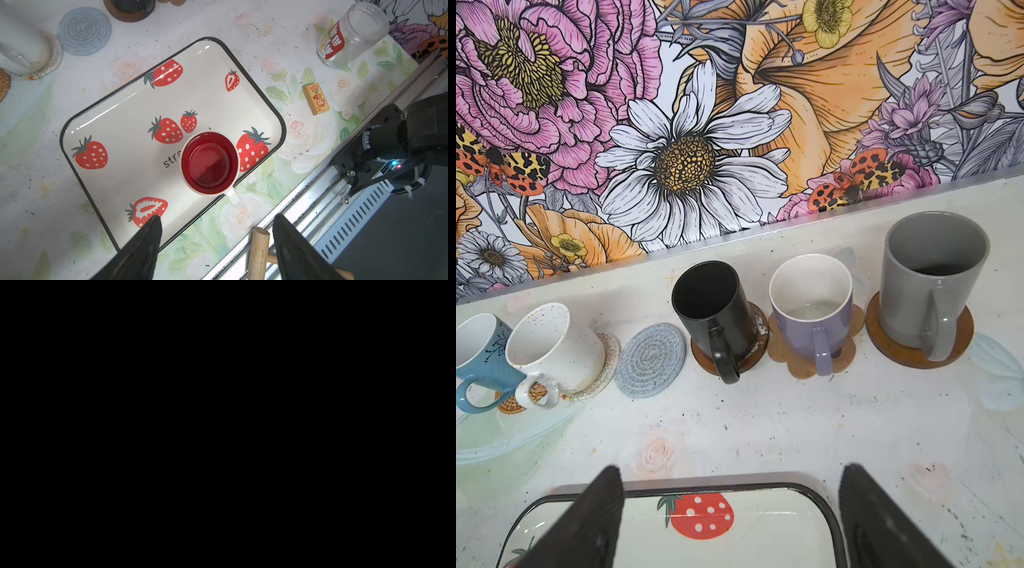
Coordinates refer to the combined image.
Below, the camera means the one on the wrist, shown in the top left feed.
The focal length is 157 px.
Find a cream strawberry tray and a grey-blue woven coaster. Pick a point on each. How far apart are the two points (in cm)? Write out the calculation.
Cream strawberry tray: at (116, 135), depth ≈ 29.4 cm
Grey-blue woven coaster: at (84, 31), depth ≈ 33.1 cm
Difference across the image ≈ 22.5 cm
Depth difference = 33.1 − 29.4 = 3.7 cm
Distance = √(difference across the image² + depth difference²) = √(22.5² + 3.7²) = 22.8 cm
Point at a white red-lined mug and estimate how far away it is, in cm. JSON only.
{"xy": [209, 163], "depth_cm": 28.8}
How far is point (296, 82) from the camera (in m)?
0.35
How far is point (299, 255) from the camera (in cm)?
6.7
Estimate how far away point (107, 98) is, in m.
0.29
